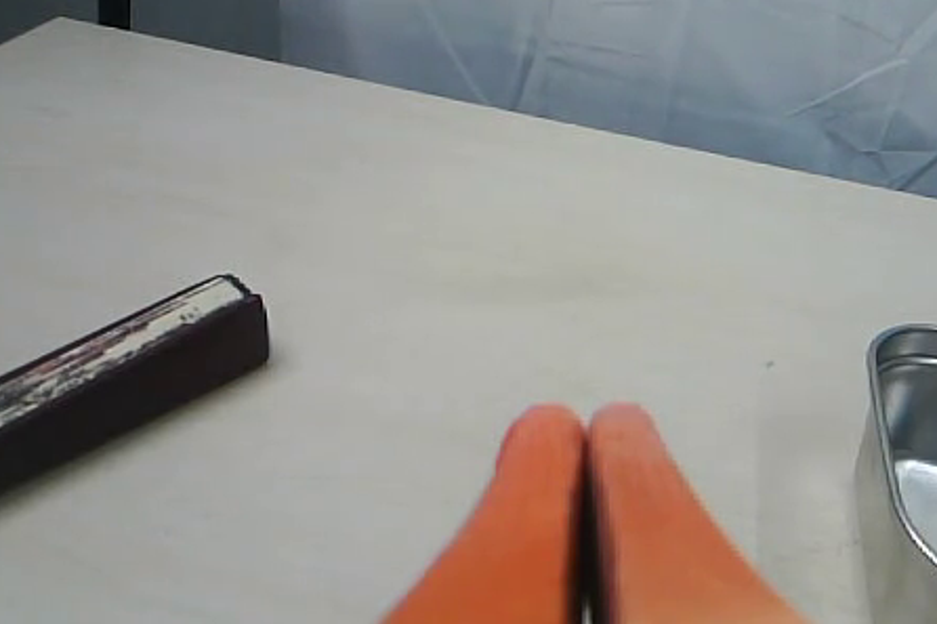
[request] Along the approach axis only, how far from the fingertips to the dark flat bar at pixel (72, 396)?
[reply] 220 millimetres ahead.
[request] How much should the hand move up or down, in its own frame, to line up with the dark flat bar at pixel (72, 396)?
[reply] The gripper should go 117 millimetres down.
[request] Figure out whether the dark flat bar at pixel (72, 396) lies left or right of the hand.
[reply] That's left.
